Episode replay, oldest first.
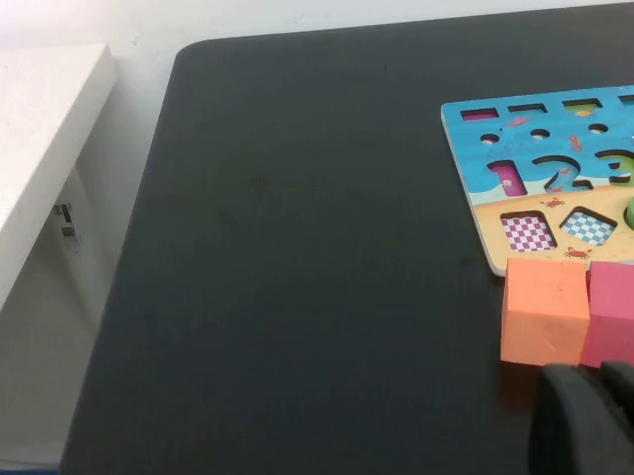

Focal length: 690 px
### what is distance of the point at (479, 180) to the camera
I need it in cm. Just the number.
45.8

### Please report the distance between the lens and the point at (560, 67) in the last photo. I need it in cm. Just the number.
57.3

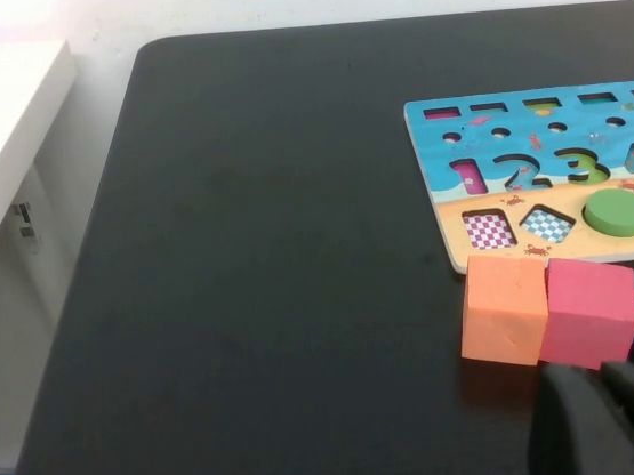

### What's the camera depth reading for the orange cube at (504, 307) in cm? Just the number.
32.5

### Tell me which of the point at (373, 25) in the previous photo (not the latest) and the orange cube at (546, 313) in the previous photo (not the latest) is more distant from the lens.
point at (373, 25) in the previous photo (not the latest)

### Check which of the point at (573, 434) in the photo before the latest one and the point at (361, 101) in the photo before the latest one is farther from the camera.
point at (361, 101) in the photo before the latest one

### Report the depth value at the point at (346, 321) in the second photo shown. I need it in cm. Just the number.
36.9

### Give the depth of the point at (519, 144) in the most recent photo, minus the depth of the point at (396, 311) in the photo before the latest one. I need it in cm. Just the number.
11.7

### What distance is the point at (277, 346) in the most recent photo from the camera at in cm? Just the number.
35.7

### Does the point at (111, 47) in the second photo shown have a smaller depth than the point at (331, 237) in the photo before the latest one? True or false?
false

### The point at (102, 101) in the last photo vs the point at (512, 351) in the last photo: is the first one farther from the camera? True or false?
true

